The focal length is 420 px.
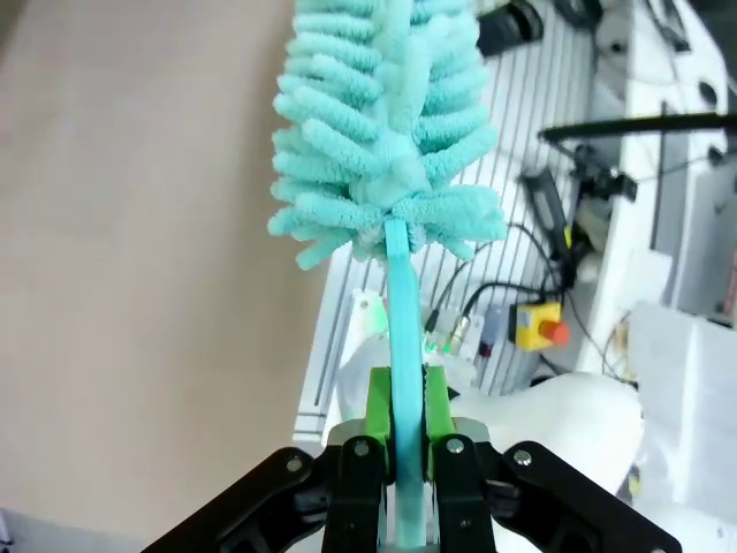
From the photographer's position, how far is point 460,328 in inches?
23.89

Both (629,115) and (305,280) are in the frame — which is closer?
(305,280)

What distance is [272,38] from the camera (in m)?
0.35

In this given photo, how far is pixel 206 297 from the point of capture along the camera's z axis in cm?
37.4

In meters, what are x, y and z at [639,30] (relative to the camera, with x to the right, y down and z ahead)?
(0.564, -0.526, 0.624)

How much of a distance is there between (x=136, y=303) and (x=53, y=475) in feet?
0.75

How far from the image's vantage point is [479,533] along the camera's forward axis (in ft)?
0.23

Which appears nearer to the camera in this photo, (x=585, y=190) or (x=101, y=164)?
(x=101, y=164)

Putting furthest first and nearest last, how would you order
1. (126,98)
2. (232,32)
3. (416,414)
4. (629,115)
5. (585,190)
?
(585,190)
(629,115)
(232,32)
(126,98)
(416,414)

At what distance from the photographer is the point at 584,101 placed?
716mm

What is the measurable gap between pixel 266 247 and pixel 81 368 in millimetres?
222

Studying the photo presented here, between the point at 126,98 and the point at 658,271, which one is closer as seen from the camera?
the point at 126,98

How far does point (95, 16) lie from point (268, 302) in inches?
13.31

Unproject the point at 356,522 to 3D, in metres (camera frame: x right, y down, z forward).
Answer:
(-0.003, 0.050, 0.078)

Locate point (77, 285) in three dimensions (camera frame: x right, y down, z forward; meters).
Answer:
(-0.268, 0.002, 0.319)

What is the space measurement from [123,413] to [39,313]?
12.9 centimetres

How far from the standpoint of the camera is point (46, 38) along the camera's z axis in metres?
0.26

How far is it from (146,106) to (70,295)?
0.19 meters

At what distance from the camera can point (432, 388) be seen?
0.13 metres

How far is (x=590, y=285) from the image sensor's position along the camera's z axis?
0.70 meters

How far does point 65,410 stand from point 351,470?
1.279 ft

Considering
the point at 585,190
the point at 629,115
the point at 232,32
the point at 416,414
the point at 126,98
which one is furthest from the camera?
the point at 585,190

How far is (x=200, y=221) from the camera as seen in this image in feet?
1.18
